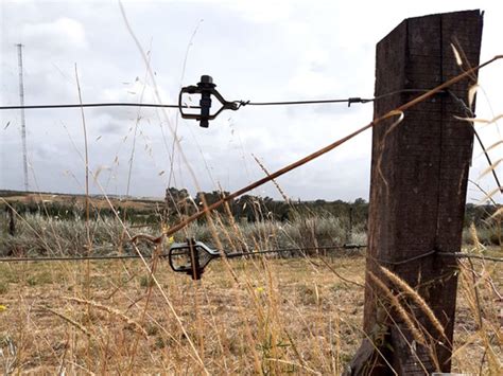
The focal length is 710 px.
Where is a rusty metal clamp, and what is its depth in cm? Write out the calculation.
Position in the image: (205, 101)
Edge pixels: (178, 96), (238, 108)
Apparent size = √((238 − 178)² + (108 − 96)²) = 61 px
True size ≈ 10.5 cm
Distance = focal length × true size ÷ apparent size = 710 × 10.5 ÷ 61 = 122.2 cm
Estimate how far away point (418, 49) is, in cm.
111.4
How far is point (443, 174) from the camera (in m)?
1.137
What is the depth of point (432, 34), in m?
1.118
